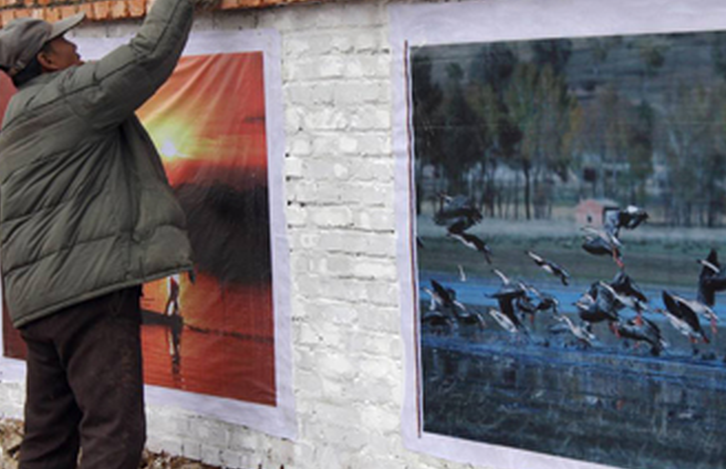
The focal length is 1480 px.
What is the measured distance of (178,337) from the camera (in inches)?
255

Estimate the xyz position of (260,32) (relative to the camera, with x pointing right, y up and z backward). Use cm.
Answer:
(-41, 81, -594)

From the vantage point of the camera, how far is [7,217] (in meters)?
5.64

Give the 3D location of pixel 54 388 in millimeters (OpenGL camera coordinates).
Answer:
(-1194, -595, -5790)

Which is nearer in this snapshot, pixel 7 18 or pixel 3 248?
pixel 3 248

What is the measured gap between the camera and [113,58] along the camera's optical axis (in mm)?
5319

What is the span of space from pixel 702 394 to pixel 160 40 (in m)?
2.27

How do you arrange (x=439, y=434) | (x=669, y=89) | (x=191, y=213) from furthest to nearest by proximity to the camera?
1. (x=191, y=213)
2. (x=439, y=434)
3. (x=669, y=89)

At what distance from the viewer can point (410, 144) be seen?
533 cm

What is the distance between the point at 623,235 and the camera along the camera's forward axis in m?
4.62

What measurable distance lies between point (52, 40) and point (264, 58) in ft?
2.72

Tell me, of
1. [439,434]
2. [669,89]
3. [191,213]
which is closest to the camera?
[669,89]

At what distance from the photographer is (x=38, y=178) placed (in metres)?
5.51

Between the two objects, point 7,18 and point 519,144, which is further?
point 7,18

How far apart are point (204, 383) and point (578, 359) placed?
2107 millimetres

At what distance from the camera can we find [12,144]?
5.60 meters

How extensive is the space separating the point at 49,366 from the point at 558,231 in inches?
83.6

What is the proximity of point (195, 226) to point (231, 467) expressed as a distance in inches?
40.5

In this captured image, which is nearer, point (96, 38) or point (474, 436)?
point (474, 436)

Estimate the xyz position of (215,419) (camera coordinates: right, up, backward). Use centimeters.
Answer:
(-63, -79, -635)

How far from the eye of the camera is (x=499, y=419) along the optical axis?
5.09 m

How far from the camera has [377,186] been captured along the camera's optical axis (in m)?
5.48

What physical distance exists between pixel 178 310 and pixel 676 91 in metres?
2.82
